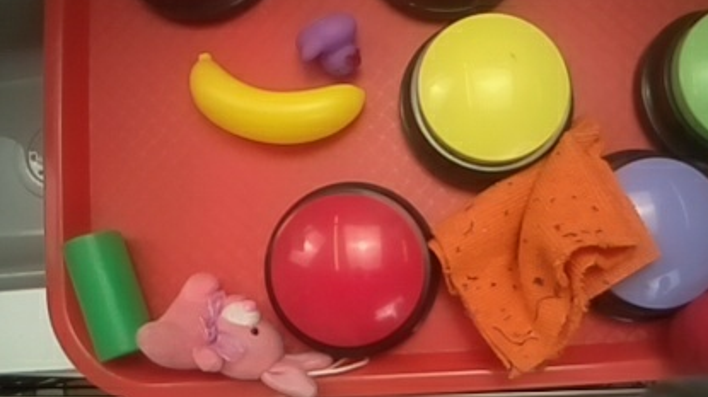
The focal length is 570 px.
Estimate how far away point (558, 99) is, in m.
0.266
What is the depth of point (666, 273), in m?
0.260
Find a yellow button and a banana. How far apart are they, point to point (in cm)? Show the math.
Yellow button: pixel (492, 89), depth ≈ 26.5 cm
Banana: pixel (275, 109), depth ≈ 27.1 cm
Gap across the image ≈ 10.4 cm
Depth gap = 27.1 - 26.5 = 0.6 cm
Total distance = √(gap across the image² + depth gap²) = √(10.4² + 0.6²) = 10.4 cm
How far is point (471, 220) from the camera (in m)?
0.268
